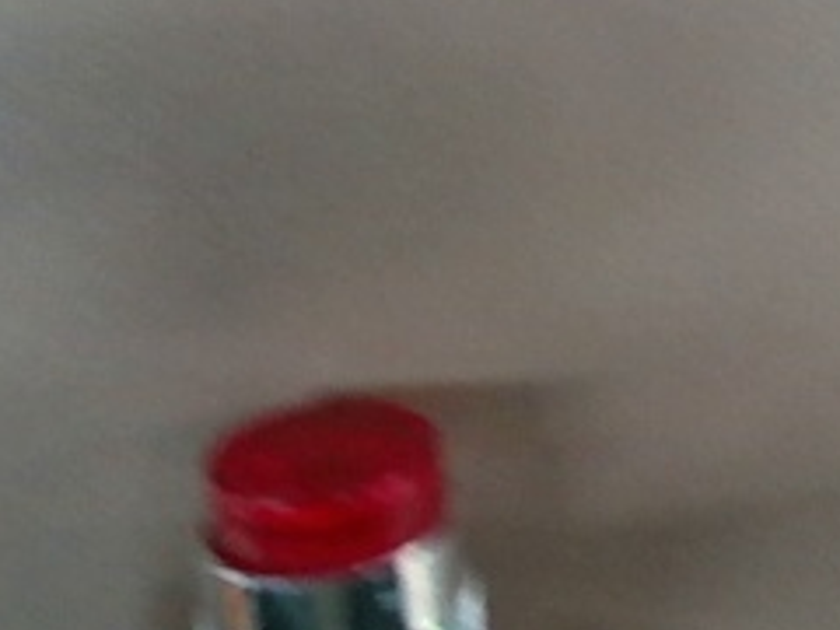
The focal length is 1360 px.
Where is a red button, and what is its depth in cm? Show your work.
Position in the image: (330, 484)
Opposite edges: (208, 488), (449, 488)
Size in the image = 449 − 208 = 241 px
Real size ≈ 2.3 cm
Distance from the camera = focal length × real size / size in the image = 1360 × 2.3 / 241 = 13.0 cm
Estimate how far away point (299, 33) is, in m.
0.13
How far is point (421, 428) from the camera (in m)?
0.14
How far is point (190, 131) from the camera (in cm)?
13.8
